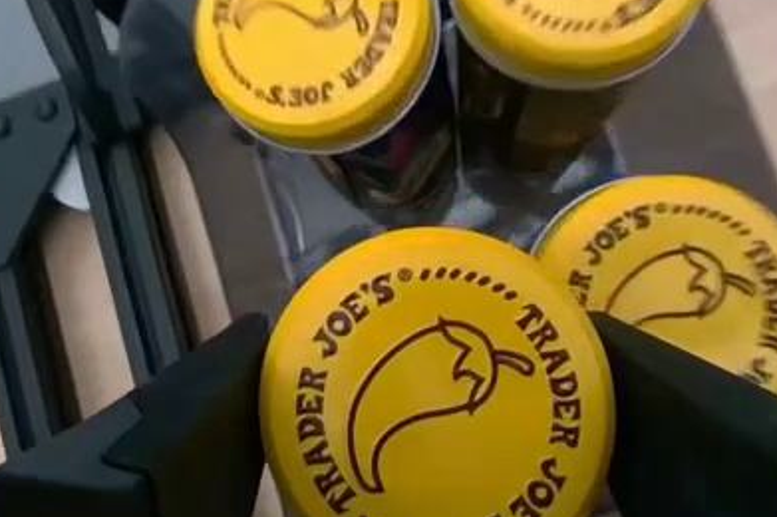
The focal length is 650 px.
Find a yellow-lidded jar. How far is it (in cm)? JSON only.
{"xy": [438, 390], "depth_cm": 8.3}
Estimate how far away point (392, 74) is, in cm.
11.4
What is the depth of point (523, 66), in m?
0.115
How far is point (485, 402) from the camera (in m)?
0.083
